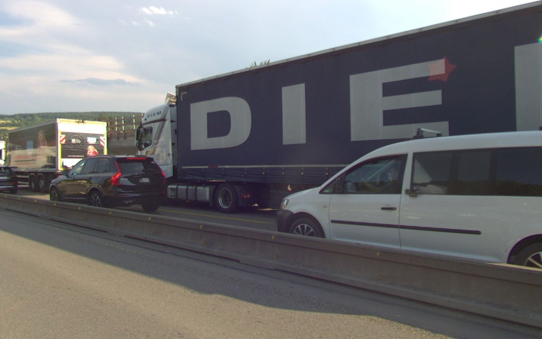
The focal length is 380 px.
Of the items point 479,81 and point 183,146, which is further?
point 183,146

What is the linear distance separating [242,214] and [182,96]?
418 cm

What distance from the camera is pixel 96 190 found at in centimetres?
1038

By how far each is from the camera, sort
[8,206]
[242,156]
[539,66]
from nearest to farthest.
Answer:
[539,66] → [242,156] → [8,206]

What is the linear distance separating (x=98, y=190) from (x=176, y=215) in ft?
7.49

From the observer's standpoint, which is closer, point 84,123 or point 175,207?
point 175,207

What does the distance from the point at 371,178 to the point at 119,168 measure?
707 centimetres

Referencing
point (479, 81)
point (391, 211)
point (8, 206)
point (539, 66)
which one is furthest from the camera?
point (8, 206)

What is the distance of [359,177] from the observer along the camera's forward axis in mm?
5430

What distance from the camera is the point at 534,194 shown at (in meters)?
4.19

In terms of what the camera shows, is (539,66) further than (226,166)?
No

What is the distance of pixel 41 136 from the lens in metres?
20.0

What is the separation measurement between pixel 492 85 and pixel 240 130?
610 cm

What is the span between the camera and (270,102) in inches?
395

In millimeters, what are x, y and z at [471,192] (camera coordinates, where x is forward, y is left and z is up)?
(4582, -2319, -255)

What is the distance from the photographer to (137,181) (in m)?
10.0

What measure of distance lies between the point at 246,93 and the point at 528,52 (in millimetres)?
6373

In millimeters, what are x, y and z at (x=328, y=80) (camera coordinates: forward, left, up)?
(8984, -1334, 2027)

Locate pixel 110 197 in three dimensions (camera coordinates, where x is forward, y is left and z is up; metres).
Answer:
(9.95, 4.30, -0.72)

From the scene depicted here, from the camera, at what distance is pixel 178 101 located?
12344 millimetres

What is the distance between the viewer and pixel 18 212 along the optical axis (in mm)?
11769

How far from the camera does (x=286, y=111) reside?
32.0ft

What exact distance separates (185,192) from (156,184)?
2065 mm
